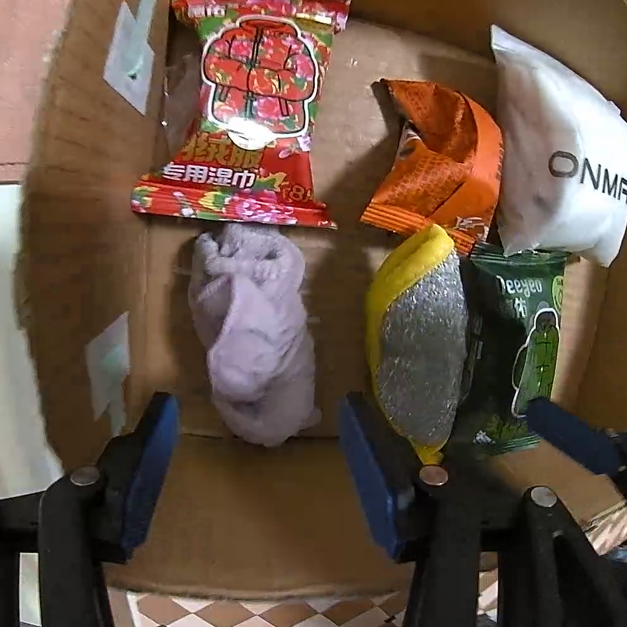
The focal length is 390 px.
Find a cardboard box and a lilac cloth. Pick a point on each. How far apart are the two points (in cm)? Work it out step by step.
Cardboard box: pixel (266, 509), depth ≈ 15.3 cm
Lilac cloth: pixel (254, 337), depth ≈ 14.1 cm
Difference across the image ≈ 7.9 cm
Depth difference = 15.3 − 14.1 = 1.2 cm
Distance = √(difference across the image² + depth difference²) = √(7.9² + 1.2²) = 8.0 cm
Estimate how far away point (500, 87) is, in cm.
14.9
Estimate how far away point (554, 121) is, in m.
0.124
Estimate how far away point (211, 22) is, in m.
0.126
